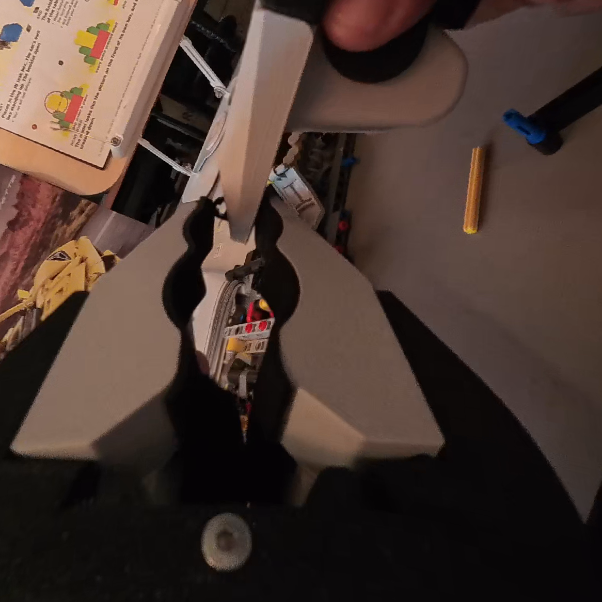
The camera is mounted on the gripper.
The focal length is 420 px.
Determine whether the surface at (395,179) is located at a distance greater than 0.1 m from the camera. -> yep
